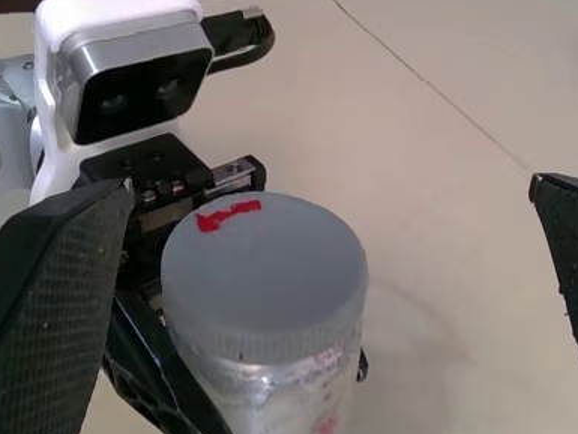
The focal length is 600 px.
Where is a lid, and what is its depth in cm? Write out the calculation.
Location: (261, 269)
Edge pixels: (161, 271), (365, 284)
Span in the image = sqrt((365 - 161)^2 + (284 - 271)^2) = 204 px
Physical span ≈ 4.8 cm
Depth = focal length * physical span / span in the image = 600 * 4.8 / 204 = 14.1 cm
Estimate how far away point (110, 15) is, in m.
0.145
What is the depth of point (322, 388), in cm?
13.3
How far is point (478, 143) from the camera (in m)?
0.458
